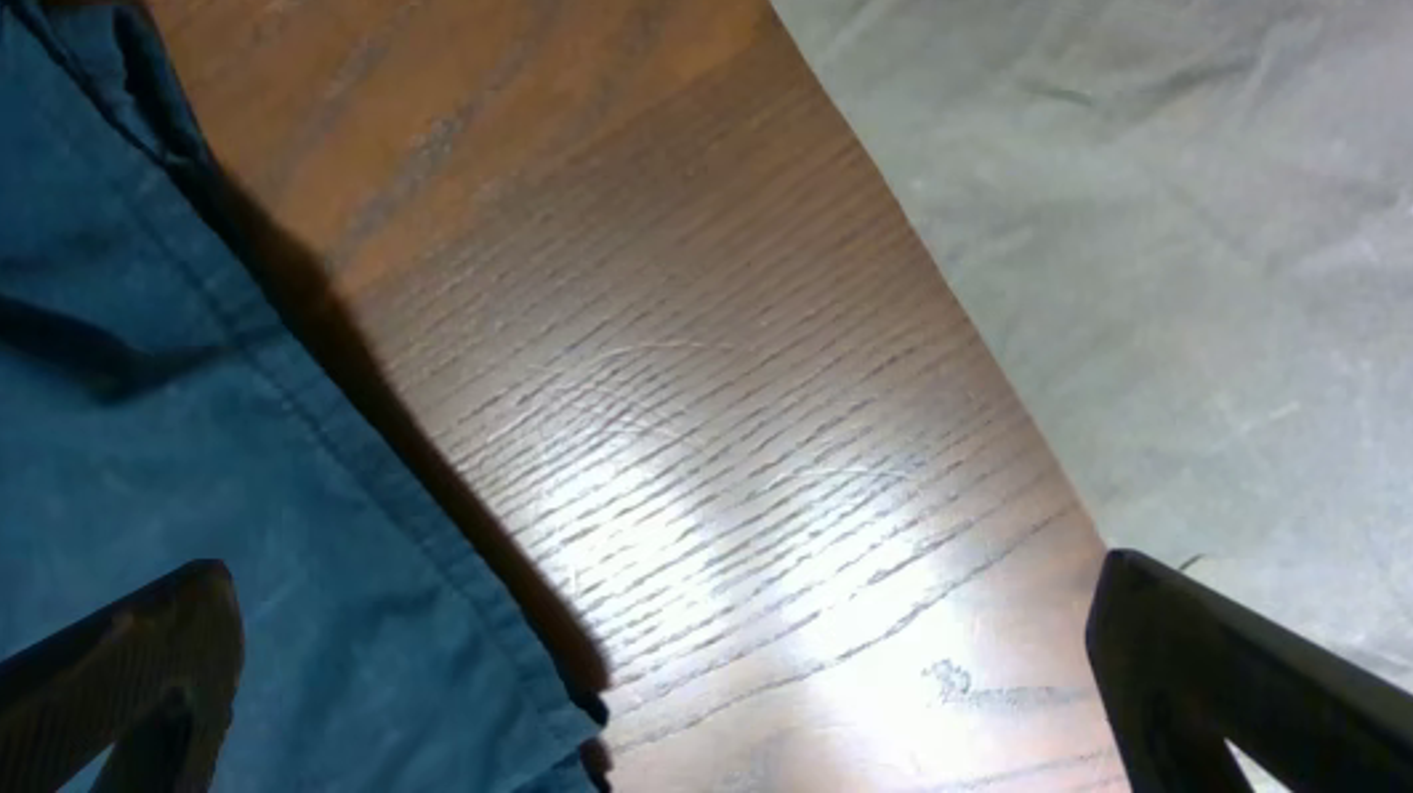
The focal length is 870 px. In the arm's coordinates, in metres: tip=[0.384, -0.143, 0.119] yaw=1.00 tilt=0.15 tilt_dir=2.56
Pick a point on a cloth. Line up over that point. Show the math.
Cloth: pixel (89, 429)
Where the gripper would land: (659, 309)
Error right in the picture ≈ -0.155 m
Error up in the picture ≈ -0.035 m
Picture right, in the arm's axes = (cos(yaw), sin(yaw)) = (cos(1.00), sin(1.00)) = (0.540, 0.841)
Picture up, in the arm's axes = (-sin(yaw), cos(yaw)) = (-0.841, 0.540)
Move = error right * picture right + error up * picture up = -0.155 * (0.540, 0.841) + (-0.035) * (-0.841, 0.540) = (-0.054, -0.149) m
Target = tip + move = (0.384, -0.143) + (-0.054, -0.149) = (0.330, -0.292) m
Distance to move = sqrt((-0.054)^2 + (-0.149)^2) = 0.158 m
Lined up already (within 0.02 m)? 0.158 >= 0.02, so no
